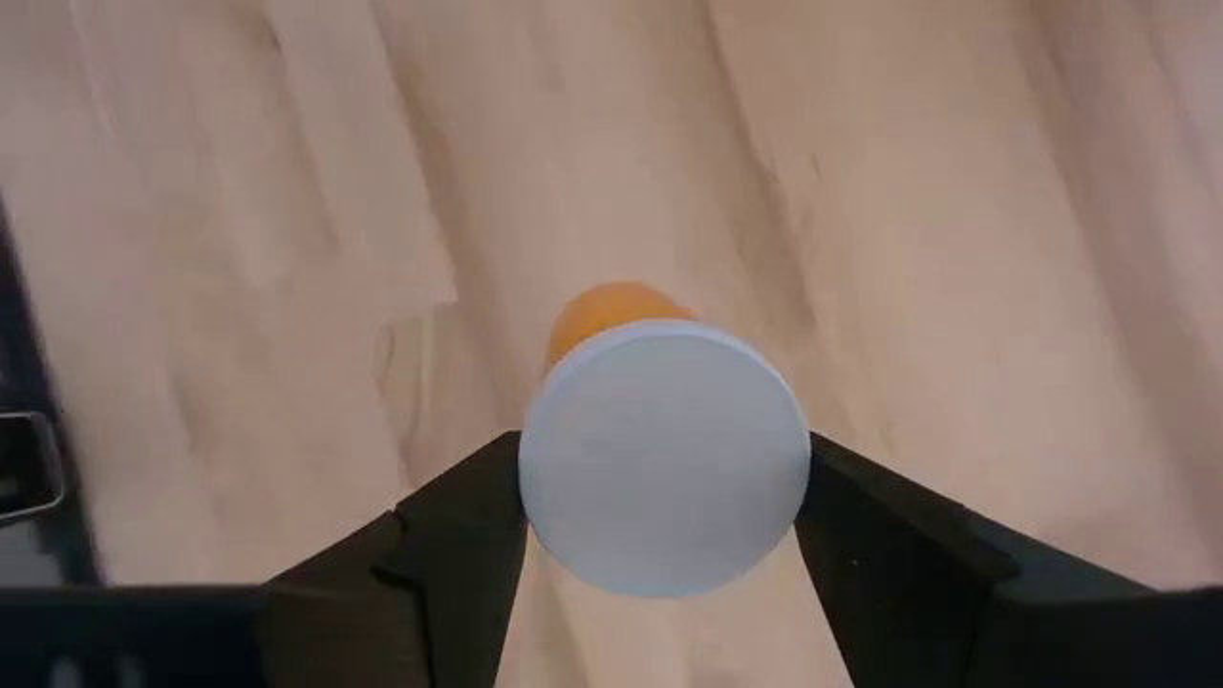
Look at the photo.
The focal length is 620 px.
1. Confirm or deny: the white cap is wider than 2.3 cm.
Yes.
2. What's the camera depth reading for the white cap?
8.7 cm.
